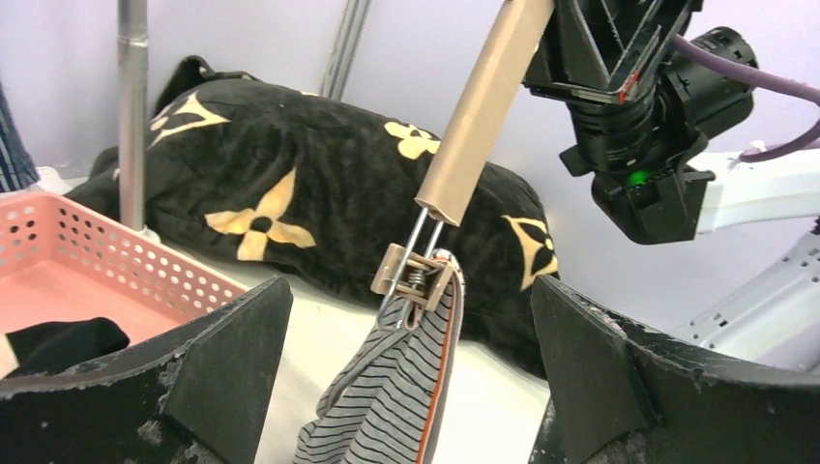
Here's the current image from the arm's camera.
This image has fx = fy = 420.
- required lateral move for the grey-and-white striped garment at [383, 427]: Left
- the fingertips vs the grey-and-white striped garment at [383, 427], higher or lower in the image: Higher
